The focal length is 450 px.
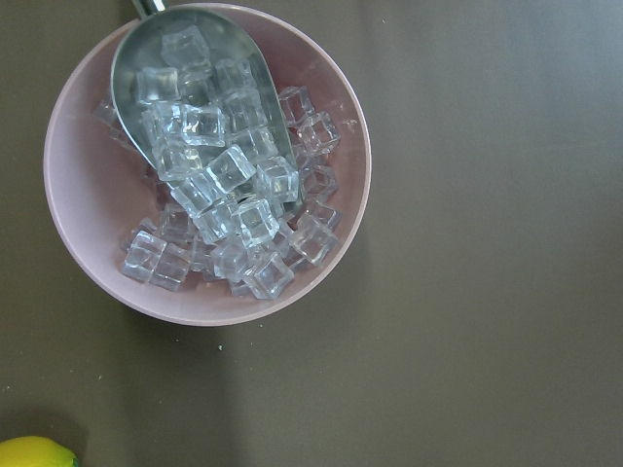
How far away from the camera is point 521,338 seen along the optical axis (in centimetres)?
37.5

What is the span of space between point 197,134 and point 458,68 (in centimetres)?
23.3

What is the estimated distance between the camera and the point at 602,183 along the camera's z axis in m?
0.383

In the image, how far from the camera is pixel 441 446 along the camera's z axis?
0.370 m

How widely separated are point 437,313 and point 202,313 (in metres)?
0.195

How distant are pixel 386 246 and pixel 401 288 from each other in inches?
1.44

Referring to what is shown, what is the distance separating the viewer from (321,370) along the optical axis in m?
0.368

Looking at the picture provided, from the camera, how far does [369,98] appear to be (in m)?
0.378

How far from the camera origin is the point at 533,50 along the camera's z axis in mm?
385

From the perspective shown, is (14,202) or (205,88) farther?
(14,202)

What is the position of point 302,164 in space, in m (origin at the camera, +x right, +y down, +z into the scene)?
(-0.007, -0.048, 0.322)

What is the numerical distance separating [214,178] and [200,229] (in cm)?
3.4

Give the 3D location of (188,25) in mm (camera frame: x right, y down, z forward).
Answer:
(-76, -126, 275)

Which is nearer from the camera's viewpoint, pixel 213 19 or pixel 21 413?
pixel 213 19

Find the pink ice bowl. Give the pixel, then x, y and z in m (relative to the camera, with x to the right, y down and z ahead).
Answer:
[78, 225], at (-0.148, -0.004, 0.283)

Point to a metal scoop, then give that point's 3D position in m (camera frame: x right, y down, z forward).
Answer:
(195, 68), at (-0.074, -0.103, 0.284)

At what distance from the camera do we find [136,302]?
0.893ft

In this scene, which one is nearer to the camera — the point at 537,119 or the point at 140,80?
the point at 140,80

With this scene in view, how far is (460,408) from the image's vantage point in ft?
1.218
